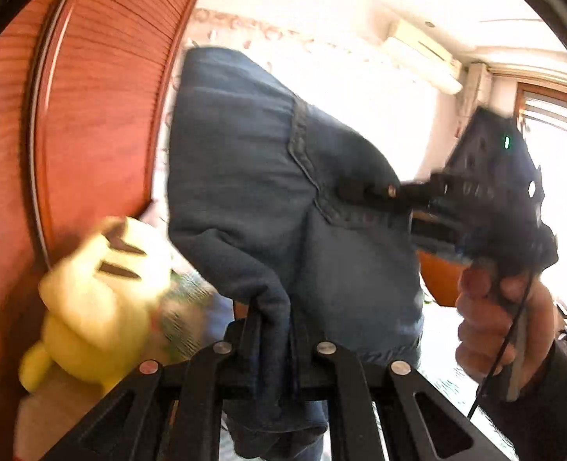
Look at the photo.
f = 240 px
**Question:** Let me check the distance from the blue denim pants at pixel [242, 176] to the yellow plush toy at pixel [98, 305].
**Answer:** 13.1 in

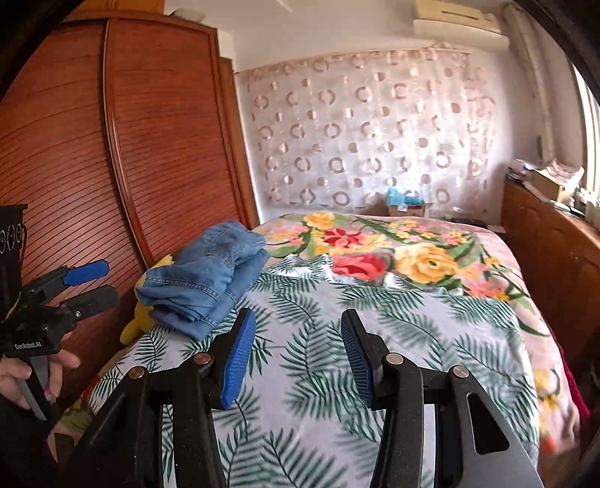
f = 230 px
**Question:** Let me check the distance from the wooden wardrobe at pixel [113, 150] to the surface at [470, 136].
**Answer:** 87.8 in

